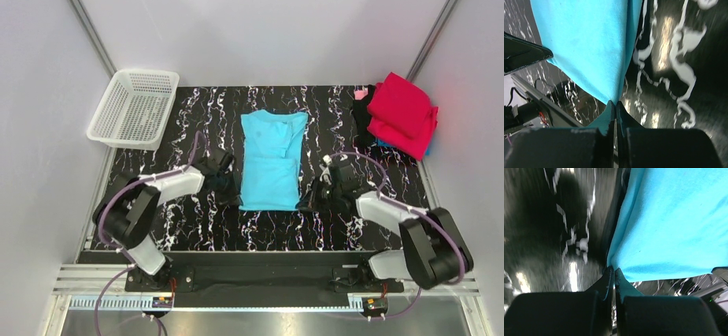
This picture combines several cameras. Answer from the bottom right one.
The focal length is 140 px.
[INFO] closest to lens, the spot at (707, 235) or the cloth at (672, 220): the cloth at (672, 220)
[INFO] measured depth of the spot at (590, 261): 5.4 inches
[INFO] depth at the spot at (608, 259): 5.4 inches
